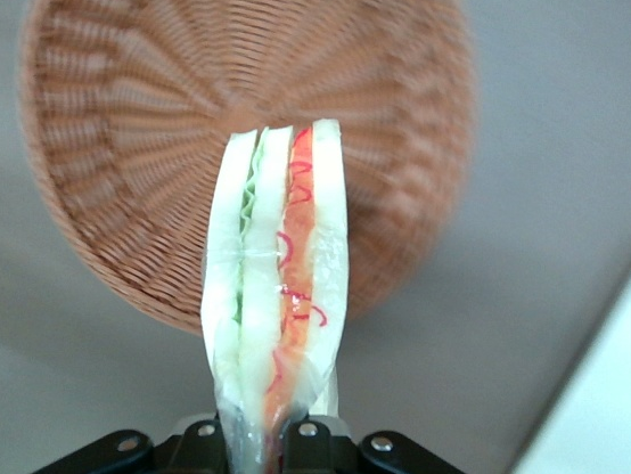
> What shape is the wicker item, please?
Round, like a shallow bowl
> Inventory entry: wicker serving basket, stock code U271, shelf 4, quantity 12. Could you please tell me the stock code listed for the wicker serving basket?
U271
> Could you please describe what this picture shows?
A black gripper is holding a wrapped sandwich above a round brown wicker basket on a grey surface.
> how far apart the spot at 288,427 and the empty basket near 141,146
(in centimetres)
approximately 27.5 centimeters
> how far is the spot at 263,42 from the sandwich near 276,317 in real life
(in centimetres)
approximately 22.8 centimeters
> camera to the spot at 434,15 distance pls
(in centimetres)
approximately 24.4 centimeters
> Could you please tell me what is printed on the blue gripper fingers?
The gripper is actually black rather than blue, and I can't see any printing on it.
